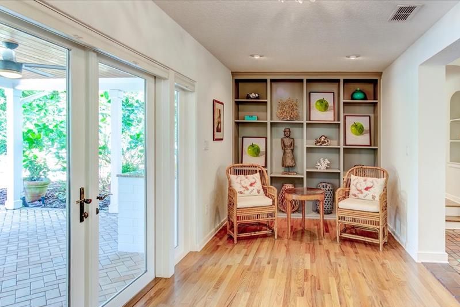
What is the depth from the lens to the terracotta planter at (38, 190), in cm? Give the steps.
Opposite edges: (23, 182), (50, 182)
Real size across the view ≈ 14.4 cm
Size in pixels = 50 - 23 = 27 px
Focal length ≈ 320 px
Depth = focal length × real size / size in pixels = 320 × 14.4 / 27 = 170.7 cm
